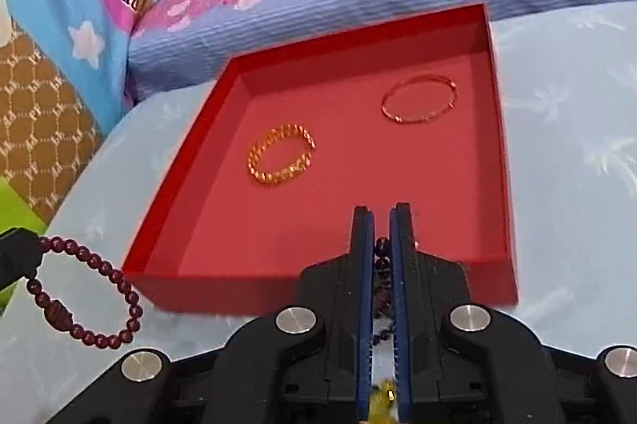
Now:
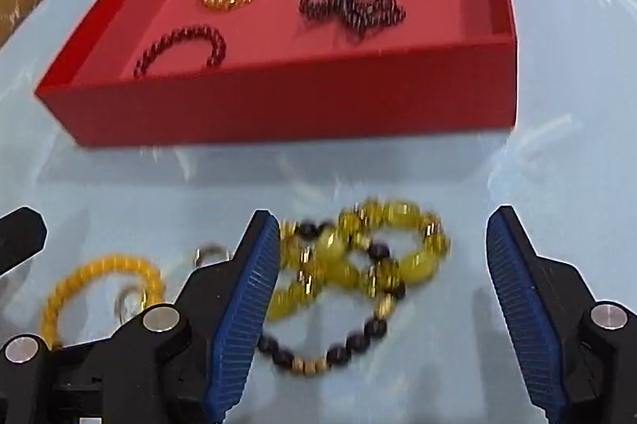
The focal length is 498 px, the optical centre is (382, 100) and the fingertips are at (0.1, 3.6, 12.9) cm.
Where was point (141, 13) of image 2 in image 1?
[200, 184]
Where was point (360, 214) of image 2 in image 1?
[398, 380]
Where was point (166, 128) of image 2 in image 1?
[235, 302]
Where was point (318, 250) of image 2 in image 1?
[366, 408]
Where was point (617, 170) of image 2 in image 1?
[600, 335]
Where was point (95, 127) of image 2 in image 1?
[174, 300]
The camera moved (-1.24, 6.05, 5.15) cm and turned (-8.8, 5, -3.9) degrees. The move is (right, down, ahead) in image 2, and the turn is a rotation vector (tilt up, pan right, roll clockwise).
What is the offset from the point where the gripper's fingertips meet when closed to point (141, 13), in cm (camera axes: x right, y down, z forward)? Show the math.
Match in image 1: (200, 184)
Lens distortion: too large to triangulate
Depth by eye ≈ 31.1 cm
Right of the camera ≈ -16.7 cm
Down from the camera ≈ -6.1 cm
From the fingertips = (right, down, depth) - fingertips = (-16.7, -6.1, 31.1) - (0.1, 3.6, 12.9) = (-16.8, -9.7, 18.2) cm
Between the fingers? no
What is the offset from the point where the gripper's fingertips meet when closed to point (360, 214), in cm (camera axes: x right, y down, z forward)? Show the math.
Match in image 1: (398, 380)
Lens distortion: too large to triangulate
Depth by eye ≈ 18.4 cm
Right of the camera = (x - centre x) · depth / focal length = (360 - 382) · 18.4 / 498 = -0.8 cm
Down from the camera = (y - centre y) · depth / focal length = (214 - 100) · 18.4 / 498 = 4.2 cm
From the fingertips = (right, down, depth) - fingertips = (-0.8, 4.2, 18.4) - (0.1, 3.6, 12.9) = (-0.9, 0.6, 5.5) cm
Between the fingers? no
